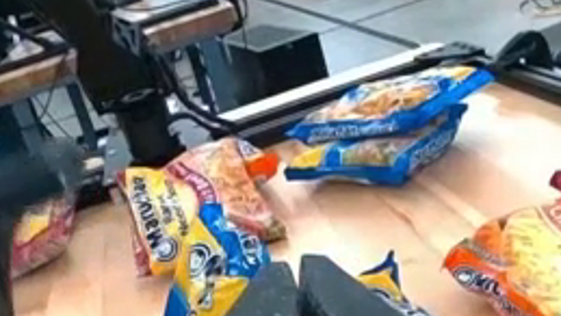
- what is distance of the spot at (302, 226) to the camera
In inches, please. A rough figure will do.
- Roughly 22 inches.
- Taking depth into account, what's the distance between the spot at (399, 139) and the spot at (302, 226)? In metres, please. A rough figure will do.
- Roughly 0.11 metres.
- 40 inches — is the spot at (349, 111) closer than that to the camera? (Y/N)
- Y.
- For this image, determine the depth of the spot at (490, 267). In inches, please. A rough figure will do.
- Roughly 15 inches.
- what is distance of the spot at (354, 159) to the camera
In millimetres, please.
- Roughly 585 millimetres.
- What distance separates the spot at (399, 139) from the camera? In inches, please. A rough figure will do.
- Roughly 23 inches.
